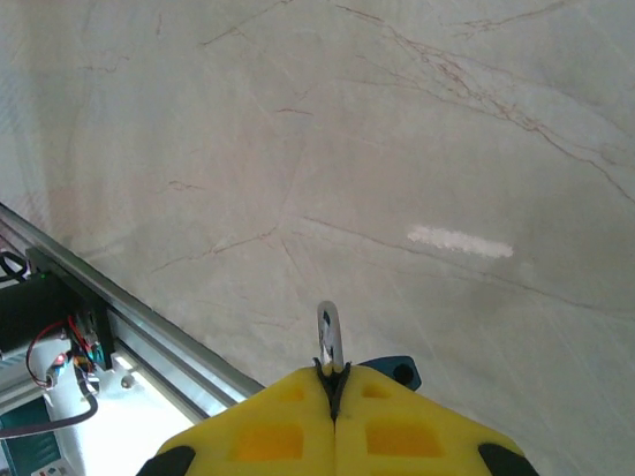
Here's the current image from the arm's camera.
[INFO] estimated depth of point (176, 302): 268 millimeters
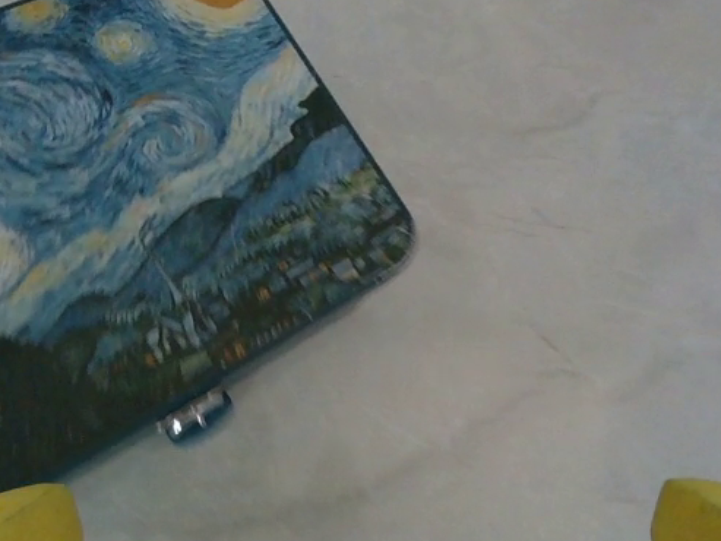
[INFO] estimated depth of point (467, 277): 261 millimeters
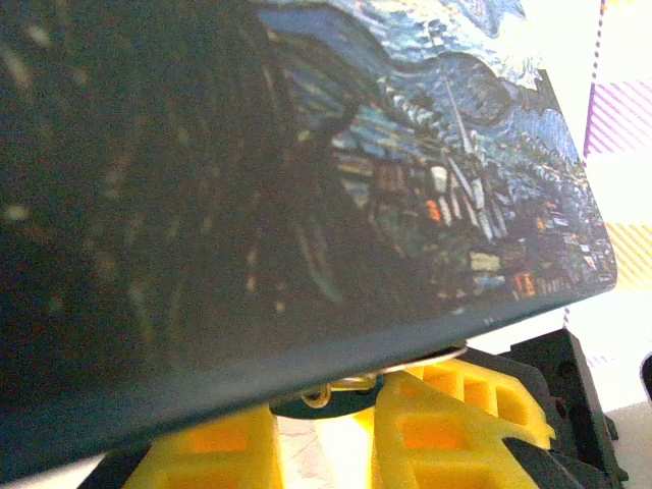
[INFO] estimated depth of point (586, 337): 537 millimeters
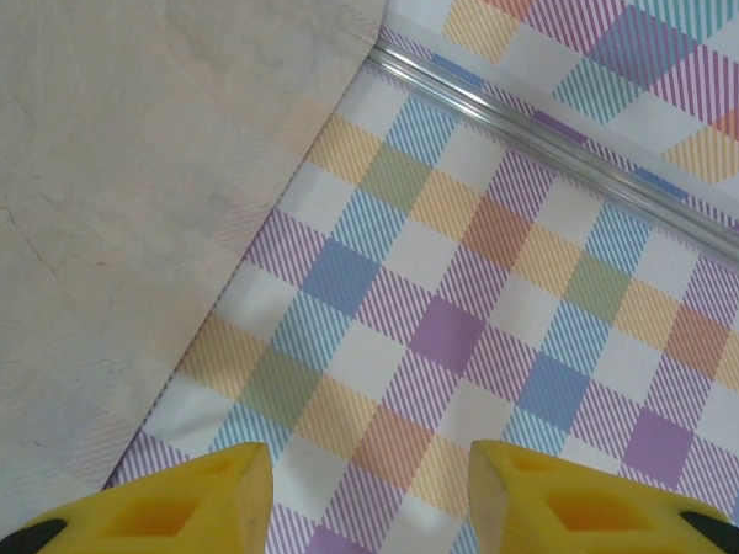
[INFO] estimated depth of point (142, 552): 57 millimeters
